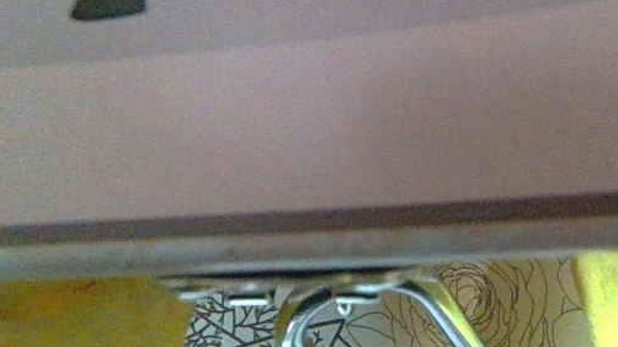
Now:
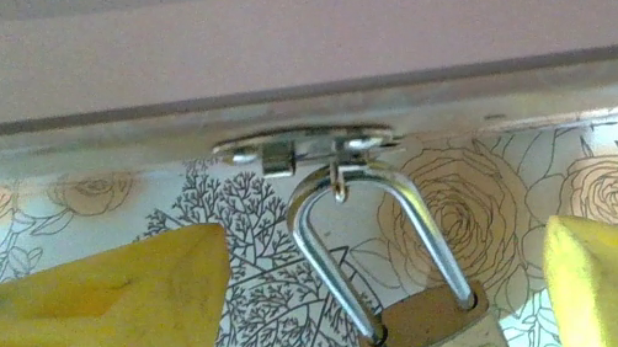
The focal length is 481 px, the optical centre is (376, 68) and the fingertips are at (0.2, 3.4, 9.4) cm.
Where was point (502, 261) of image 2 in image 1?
out of view
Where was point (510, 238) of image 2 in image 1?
[538, 322]
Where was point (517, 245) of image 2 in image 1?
[547, 332]
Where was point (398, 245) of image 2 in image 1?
[404, 323]
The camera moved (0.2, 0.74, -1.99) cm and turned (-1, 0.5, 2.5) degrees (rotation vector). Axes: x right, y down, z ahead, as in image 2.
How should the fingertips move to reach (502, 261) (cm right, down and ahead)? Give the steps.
In image 1: out of view, so can't triangulate
Estimated depth ≈ 12.4 cm
Right of the camera = (x − centre x) × depth ÷ focal length = (502 − 376) × 12.4 ÷ 481 = 3.2 cm
Down from the camera = (y − centre y) × depth ÷ focal length = (261 − 68) × 12.4 ÷ 481 = 5.0 cm
From the fingertips = (right, down, depth) − fingertips = (3.2, 5.0, 12.4) − (0.2, 3.4, 9.4) = (3.0, 1.6, 3.0) cm
Between the fingers? no
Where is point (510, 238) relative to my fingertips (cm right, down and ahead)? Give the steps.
In image 1: (538, 322)
Lens distortion: small
Corrected for the turn = (538, 322) rotated by (1, -0.5, -2.5) degrees = (543, 304)
Shift in y = 304 − 238 = 66 px
Pixels from centre = 304 − 68 = 236 px
Depth = (focal length × move down − pixels from centre × move ahead) ÷ shift = (481 × 0.74 − 236 × (-1.99)) ÷ 66 = (355.94 − (-469.64)) ÷ 66 = 825.58 ÷ 66 = 12.5 cm
Right of the camera = (x − centre x) × depth ÷ focal length = (510 − 376) × 12.5 ÷ 481 = 3.5 cm
Down from the camera = (y − centre y) × depth ÷ focal length = (238 − 68) × 12.5 ÷ 481 = 4.4 cm
From the fingertips = (right, down, depth) − fingertips = (3.5, 4.4, 12.5) − (0.2, 3.4, 9.4) = (3.3, 1.0, 3.1) cm
Between the fingers? no
